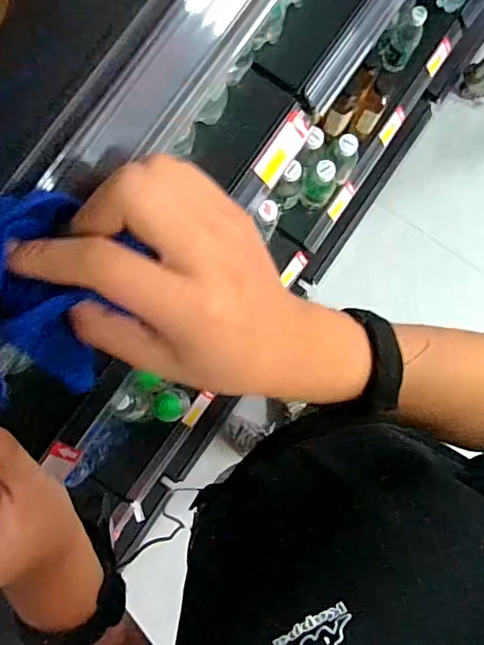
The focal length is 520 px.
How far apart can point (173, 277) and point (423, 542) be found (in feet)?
1.113

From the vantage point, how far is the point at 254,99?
0.649 meters

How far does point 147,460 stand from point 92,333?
0.976 meters

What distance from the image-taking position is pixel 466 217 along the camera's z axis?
5.806ft

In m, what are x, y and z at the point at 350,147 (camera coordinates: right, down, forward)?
(0.218, -0.351, 1.041)

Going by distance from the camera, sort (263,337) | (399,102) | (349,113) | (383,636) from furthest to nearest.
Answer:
1. (399,102)
2. (349,113)
3. (383,636)
4. (263,337)

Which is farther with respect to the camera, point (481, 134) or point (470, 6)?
point (481, 134)

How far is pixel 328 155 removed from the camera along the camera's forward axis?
3.599 feet

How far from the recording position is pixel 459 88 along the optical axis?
1.562 m

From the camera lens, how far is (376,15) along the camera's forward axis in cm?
68.3

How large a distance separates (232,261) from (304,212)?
3.279 ft

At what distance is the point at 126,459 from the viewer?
44.07 inches

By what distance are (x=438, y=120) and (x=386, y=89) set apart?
517 millimetres

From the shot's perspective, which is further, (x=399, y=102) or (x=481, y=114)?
(x=481, y=114)

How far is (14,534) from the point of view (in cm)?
26.4

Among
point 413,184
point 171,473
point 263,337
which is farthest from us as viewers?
point 413,184

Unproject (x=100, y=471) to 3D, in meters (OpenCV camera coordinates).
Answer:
(-0.294, 0.310, 1.080)

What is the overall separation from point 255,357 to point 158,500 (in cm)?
129.7

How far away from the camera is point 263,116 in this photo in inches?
26.12

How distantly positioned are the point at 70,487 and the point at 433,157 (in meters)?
1.469

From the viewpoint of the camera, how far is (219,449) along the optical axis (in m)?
1.471

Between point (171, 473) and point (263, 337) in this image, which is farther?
point (171, 473)

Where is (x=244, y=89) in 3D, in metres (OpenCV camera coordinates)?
(0.003, -0.287, 0.638)
